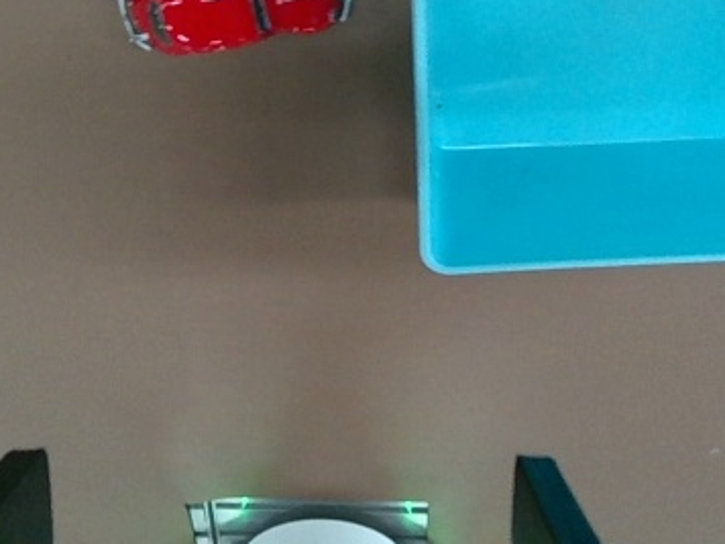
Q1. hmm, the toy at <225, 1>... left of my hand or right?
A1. left

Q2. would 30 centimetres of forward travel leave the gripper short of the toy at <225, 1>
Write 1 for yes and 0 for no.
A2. 0

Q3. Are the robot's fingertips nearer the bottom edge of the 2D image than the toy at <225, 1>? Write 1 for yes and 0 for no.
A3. 1

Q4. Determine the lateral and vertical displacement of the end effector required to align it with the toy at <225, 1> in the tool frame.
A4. left by 4.3 centimetres and up by 12.4 centimetres

